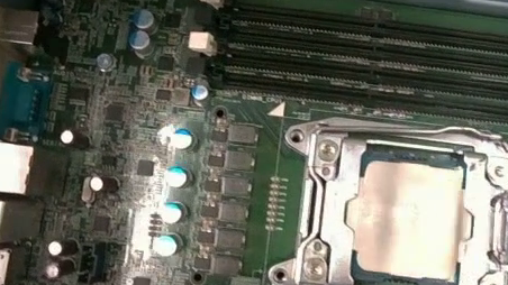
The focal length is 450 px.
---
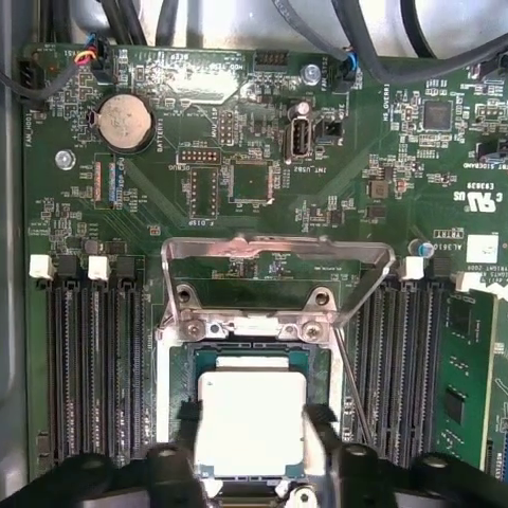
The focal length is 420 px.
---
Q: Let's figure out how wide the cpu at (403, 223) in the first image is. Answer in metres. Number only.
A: 0.045
